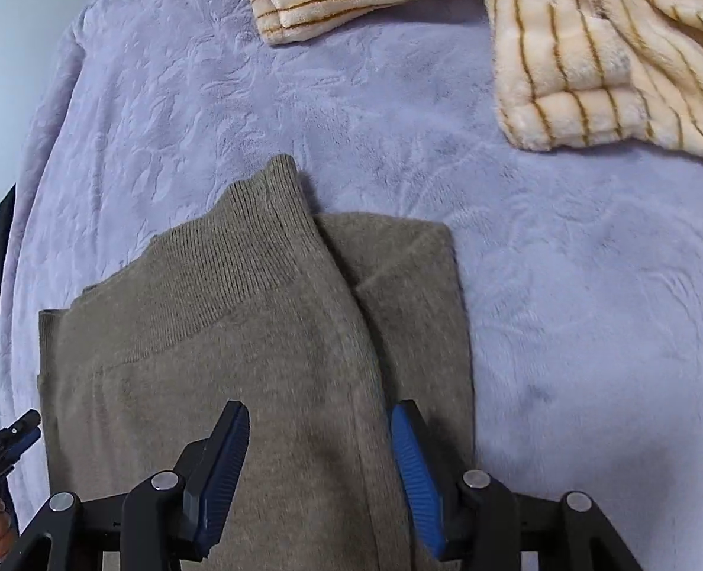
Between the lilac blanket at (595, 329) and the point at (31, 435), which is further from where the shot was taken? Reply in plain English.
The point at (31, 435), I'd say.
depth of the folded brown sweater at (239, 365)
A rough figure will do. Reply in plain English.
I'd say 7 in.
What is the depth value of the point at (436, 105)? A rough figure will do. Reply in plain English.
The point at (436, 105) sits about 7 in away.
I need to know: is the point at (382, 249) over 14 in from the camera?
no
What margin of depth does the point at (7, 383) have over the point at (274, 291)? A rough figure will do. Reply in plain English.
Around 9 in, I think.
